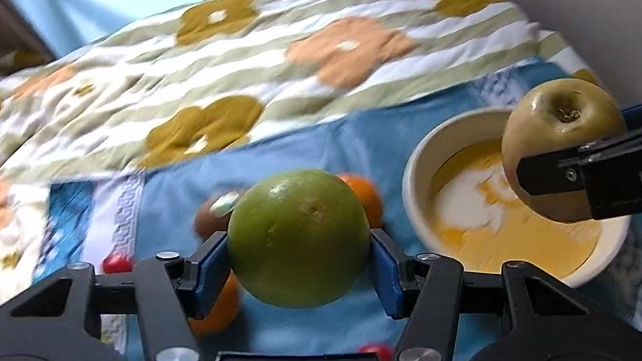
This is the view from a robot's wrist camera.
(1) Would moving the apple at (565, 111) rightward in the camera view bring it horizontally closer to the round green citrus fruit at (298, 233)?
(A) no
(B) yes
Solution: (A)
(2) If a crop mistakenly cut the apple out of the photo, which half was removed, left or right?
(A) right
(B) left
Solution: (A)
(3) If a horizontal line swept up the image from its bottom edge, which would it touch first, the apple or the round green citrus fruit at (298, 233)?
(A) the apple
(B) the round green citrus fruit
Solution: (B)
